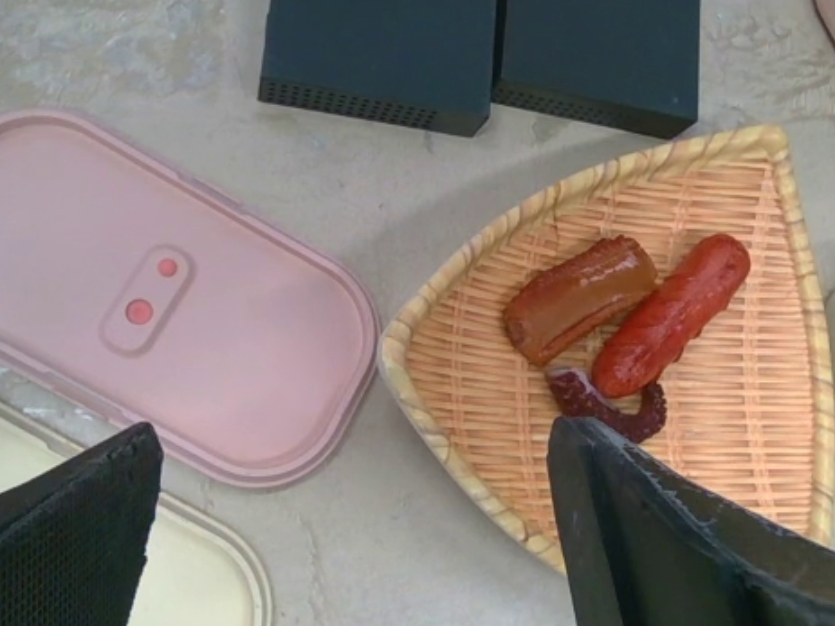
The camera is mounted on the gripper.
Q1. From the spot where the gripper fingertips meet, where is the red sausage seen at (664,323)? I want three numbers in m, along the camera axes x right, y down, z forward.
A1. 0.118, -0.015, 0.184

